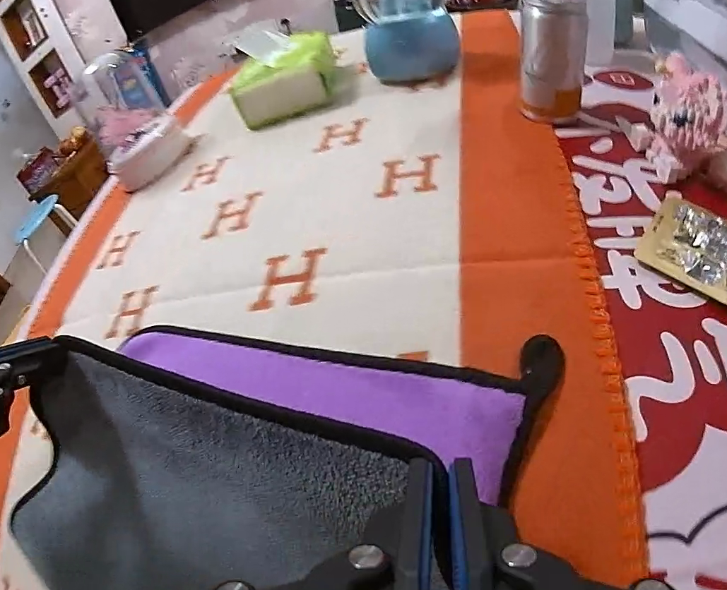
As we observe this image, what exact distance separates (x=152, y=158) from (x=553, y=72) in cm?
42.3

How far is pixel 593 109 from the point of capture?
12.42 inches

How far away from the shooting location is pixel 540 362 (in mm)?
185

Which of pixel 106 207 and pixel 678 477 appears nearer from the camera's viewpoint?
pixel 678 477

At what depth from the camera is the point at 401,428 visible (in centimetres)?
18.1

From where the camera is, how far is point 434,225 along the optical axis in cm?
26.6

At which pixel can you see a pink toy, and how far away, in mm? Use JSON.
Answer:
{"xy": [695, 116], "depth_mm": 200}

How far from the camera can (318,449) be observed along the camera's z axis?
0.499 ft

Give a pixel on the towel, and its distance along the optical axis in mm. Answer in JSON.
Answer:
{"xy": [211, 459], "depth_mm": 182}

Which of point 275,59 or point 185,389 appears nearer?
point 185,389

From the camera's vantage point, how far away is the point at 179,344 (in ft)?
0.860

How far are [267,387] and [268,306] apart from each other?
0.061 meters

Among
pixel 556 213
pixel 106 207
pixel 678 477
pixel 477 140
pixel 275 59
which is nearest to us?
pixel 678 477

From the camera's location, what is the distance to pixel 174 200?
40.7cm

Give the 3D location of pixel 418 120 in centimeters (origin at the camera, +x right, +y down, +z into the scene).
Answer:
(4.3, -15.6, 35.9)

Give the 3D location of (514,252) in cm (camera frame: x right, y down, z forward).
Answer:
(8.5, -2.6, 23.5)

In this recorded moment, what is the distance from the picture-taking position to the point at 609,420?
161mm

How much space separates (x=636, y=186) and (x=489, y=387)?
0.613ft

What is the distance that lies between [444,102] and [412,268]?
21.0cm
